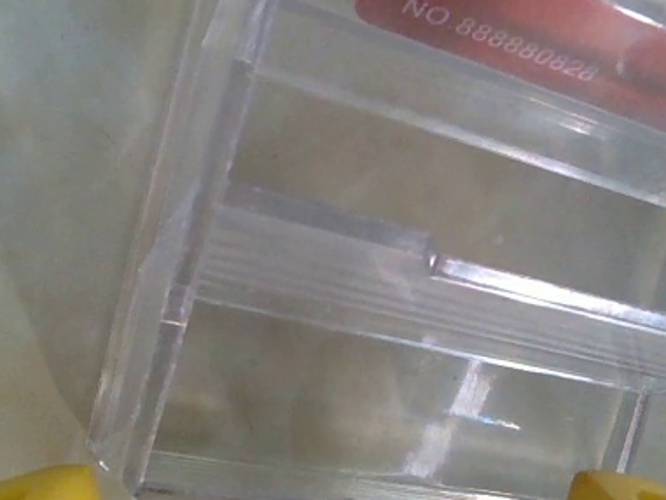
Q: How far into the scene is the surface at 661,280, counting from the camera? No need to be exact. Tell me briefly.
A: Around 6 in.
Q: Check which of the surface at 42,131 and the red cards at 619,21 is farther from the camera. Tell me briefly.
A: the surface at 42,131
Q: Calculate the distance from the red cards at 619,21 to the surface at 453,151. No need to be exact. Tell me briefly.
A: Roughly 2 in in a straight line.
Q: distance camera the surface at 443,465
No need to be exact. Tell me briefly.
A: About 5 in from the camera.
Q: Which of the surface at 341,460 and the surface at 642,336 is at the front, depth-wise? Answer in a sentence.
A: It looks like the surface at 642,336 is nearer.
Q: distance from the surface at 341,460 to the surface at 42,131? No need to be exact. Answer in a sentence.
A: The distance is about 3 in.
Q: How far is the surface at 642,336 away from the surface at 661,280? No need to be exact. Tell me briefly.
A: 2 in or so.
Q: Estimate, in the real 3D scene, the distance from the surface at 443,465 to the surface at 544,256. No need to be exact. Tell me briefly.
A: Looks like 2 in.
